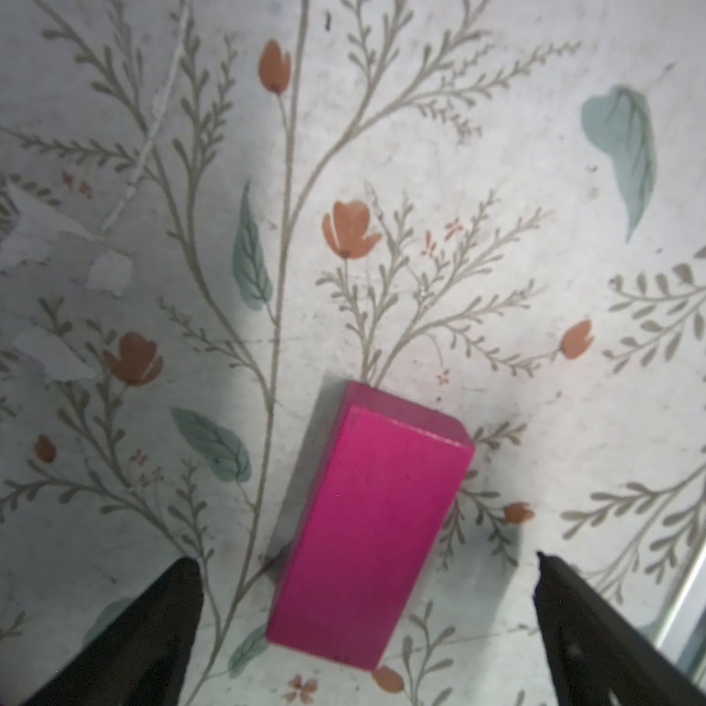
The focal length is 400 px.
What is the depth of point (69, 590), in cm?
10.7
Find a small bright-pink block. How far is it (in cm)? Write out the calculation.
Position in the image: (398, 449)
Edges: (306, 509), (429, 553)
Size in pixels = √((429 − 306)² + (553 − 509)²) = 131 px
Actual size ≈ 2.9 cm
Distance from the camera = focal length × actual size ÷ size in pixels = 400 × 2.9 ÷ 131 = 8.9 cm
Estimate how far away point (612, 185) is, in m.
0.085
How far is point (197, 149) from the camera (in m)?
0.082
